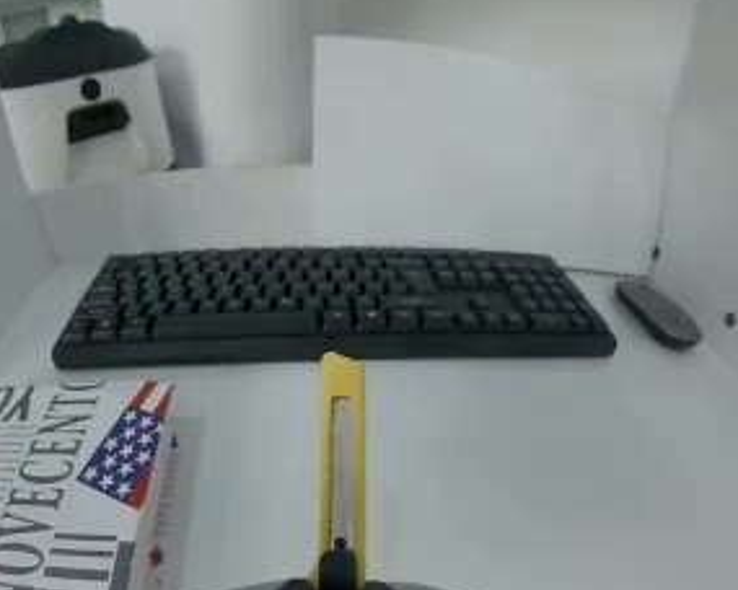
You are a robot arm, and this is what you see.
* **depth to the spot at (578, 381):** 27.1 centimetres
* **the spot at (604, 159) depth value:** 39.6 centimetres
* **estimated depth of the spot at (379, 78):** 34.9 centimetres
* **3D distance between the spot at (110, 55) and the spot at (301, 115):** 49.4 centimetres
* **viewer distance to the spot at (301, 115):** 85.5 centimetres
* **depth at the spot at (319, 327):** 26.8 centimetres
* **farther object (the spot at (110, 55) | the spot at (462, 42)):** The spot at (110, 55)
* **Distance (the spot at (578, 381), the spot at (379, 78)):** 30.4 centimetres
